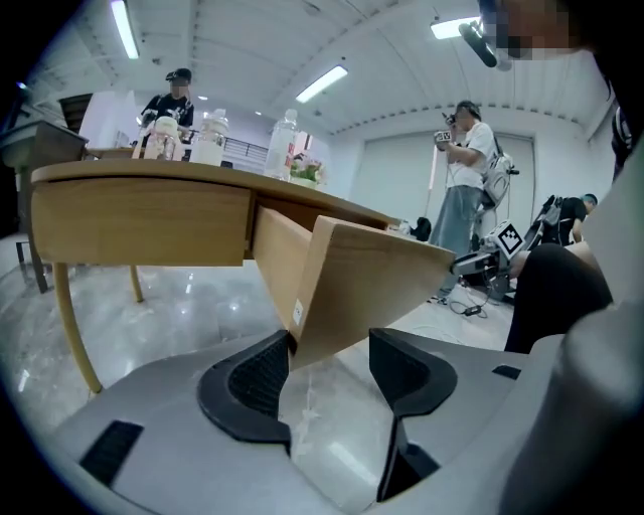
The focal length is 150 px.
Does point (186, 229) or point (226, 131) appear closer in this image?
point (186, 229)

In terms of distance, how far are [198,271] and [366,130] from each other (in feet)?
13.497

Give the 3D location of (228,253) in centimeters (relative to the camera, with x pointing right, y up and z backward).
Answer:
(-13.7, 0.2, -19.6)

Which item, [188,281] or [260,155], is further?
[260,155]

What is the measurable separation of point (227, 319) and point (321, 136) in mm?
4712

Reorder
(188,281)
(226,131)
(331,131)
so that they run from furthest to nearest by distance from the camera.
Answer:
(331,131), (188,281), (226,131)

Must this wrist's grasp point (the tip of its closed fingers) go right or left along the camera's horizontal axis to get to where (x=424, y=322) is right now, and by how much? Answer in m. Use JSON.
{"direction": "right", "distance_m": 0.528}

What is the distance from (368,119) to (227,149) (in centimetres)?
723.3

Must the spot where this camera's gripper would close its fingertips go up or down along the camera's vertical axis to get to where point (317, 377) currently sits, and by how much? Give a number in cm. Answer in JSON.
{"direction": "down", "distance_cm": 28.6}

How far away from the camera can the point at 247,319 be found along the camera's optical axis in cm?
51.7

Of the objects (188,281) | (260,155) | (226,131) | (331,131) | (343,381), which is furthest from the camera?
(260,155)

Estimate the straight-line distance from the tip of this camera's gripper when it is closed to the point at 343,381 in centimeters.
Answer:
39.8

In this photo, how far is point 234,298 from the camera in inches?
23.86

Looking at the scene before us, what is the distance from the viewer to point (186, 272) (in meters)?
0.674

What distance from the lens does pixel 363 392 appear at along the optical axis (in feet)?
1.095

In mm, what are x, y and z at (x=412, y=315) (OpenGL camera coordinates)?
(490, -338, -761)

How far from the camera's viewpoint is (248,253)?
228 mm

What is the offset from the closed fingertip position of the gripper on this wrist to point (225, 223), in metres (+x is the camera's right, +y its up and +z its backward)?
(-0.139, 0.096, -0.068)

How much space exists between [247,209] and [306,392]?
43.0cm

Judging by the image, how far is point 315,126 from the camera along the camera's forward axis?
330.1 cm

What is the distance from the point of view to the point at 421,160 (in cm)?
234.3

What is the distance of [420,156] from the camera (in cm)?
234.6

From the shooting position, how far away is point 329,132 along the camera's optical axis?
11.741ft

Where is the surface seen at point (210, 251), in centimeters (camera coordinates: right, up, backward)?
(-15.6, 0.5, -17.9)

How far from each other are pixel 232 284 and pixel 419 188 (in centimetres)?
315.5

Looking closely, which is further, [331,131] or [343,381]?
[331,131]

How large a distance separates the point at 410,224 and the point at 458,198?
174.9cm
